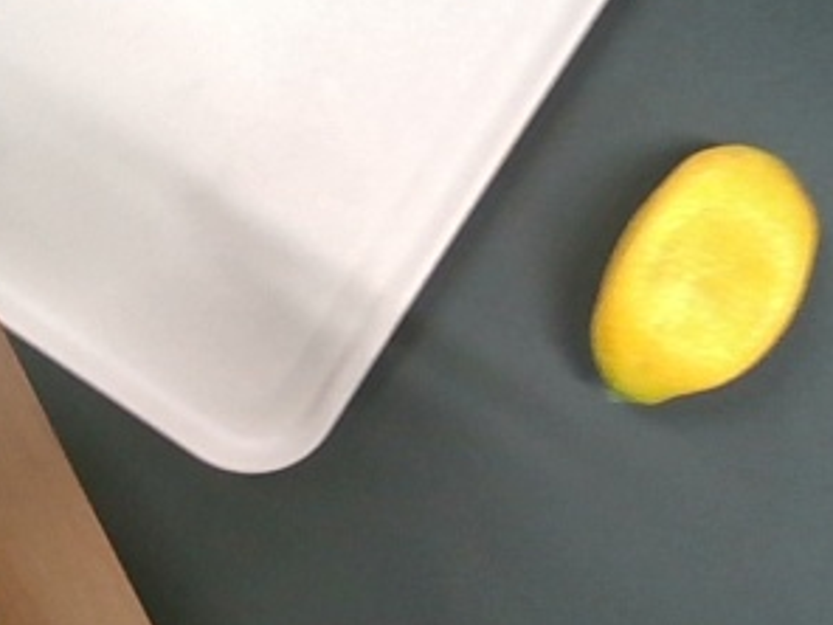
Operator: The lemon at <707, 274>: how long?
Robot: 8.3cm
